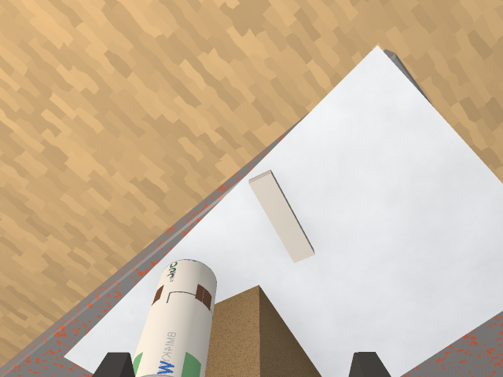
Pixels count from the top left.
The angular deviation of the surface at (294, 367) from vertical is 0°.
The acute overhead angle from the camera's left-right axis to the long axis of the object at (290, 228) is 63°.
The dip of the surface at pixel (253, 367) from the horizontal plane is 90°.
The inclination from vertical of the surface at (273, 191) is 90°.
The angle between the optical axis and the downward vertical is 26°.
